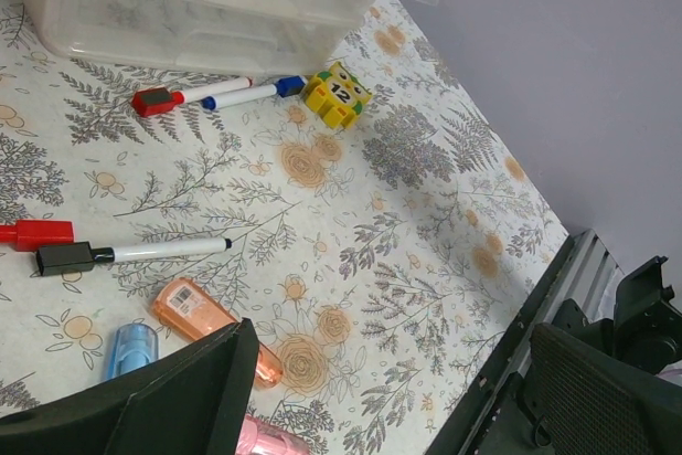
If a depth map placed the red-capped marker at (32, 234) at the distance where the blue-capped marker at (289, 85) really is, would the mapped distance for the red-capped marker at (32, 234) be too low or too high? -> too high
Suppose another picture is butted against this photo's left edge. Is the red-capped marker at (32, 234) nearer that shared border than the opposite edge? -> yes
If I tell a helper to swap the blue-capped marker at (289, 85) with the red-capped marker at (32, 234), in which direction would they carry the blue-capped marker at (289, 85) across the image, left or right? -> left
In image coordinates where y increases downward, which object has the bigger y value: the blue-capped marker at (289, 85) or the red-capped marker at (32, 234)? -> the red-capped marker
